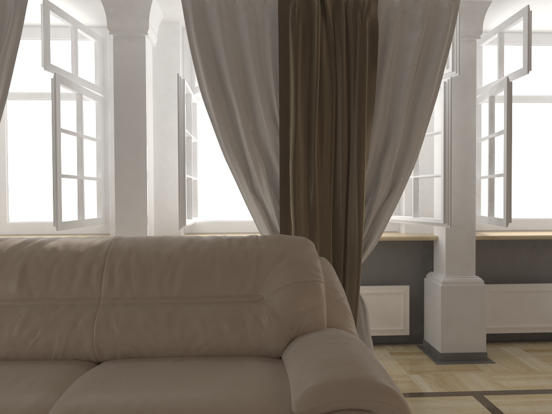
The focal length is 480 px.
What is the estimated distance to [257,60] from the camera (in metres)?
2.67

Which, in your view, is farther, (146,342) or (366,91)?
(366,91)

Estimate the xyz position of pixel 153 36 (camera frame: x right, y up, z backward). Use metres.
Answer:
(-0.79, 1.11, -3.11)

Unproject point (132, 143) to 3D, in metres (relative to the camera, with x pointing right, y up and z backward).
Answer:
(-0.90, 0.40, -3.00)

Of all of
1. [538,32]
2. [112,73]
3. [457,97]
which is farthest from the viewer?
[538,32]

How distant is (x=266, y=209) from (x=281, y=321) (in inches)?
38.5

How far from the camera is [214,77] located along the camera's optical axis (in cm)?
268

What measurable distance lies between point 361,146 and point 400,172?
310 millimetres

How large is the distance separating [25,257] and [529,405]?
250 centimetres

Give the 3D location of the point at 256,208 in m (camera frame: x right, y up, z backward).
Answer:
(-0.11, -0.01, -2.68)

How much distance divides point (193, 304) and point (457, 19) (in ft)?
7.66

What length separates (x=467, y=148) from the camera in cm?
311

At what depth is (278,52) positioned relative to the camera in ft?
8.57

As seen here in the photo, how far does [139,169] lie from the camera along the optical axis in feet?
9.86

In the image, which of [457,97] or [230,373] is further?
[457,97]

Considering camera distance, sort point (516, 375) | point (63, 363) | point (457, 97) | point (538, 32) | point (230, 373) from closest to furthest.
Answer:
point (230, 373) → point (63, 363) → point (516, 375) → point (457, 97) → point (538, 32)

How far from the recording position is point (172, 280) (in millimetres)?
1915

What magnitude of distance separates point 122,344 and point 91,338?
11cm

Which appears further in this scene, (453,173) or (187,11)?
(453,173)

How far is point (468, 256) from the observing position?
3.12 m

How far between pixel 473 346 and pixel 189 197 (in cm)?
208

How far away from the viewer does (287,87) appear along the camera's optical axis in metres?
2.62

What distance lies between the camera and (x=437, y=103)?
3233mm
